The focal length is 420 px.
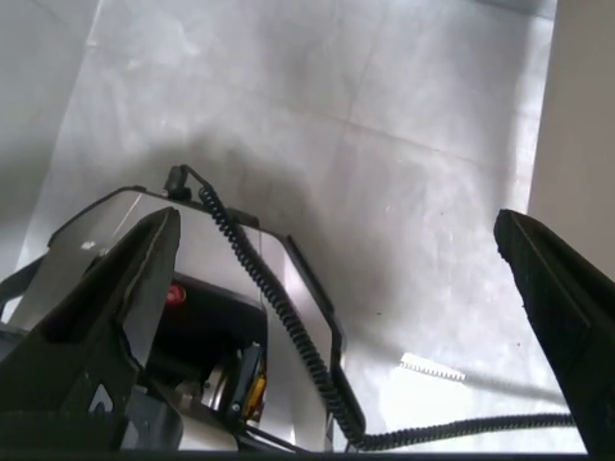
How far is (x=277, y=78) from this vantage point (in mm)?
783

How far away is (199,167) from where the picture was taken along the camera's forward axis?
805 mm

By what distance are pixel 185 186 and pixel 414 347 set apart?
0.482 m

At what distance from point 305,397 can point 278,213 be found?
0.351m

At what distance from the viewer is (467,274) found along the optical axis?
0.733 meters

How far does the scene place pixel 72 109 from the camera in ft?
2.763

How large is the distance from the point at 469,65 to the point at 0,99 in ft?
2.659

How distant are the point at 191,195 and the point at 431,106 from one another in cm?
44.0

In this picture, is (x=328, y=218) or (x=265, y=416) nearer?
(x=265, y=416)

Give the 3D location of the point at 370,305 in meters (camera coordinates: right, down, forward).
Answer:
(0.115, 0.136, 0.759)

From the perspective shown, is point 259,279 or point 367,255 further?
point 367,255

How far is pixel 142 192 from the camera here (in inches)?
22.44

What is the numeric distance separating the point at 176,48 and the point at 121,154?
23.4cm

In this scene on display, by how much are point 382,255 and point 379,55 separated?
36.1cm

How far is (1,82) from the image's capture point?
70.3 cm

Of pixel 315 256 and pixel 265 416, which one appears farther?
pixel 315 256

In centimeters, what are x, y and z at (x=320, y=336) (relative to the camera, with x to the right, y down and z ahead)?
(1.8, 13.8, 54.6)

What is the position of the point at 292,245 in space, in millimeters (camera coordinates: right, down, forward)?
(-19, 20, 559)

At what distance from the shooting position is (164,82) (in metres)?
0.815

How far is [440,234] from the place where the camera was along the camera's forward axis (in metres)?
0.738

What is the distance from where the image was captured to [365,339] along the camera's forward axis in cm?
76.0
